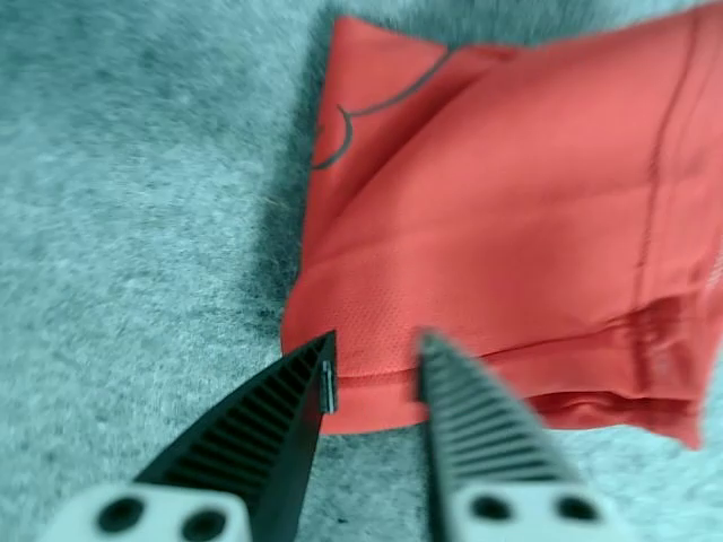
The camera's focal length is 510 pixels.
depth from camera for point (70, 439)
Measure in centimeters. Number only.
21.0

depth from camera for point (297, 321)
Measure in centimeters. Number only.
17.5

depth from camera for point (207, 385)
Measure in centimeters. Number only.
21.1

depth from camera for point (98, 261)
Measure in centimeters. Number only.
19.7

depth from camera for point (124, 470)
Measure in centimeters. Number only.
21.5

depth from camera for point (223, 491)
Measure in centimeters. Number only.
7.9

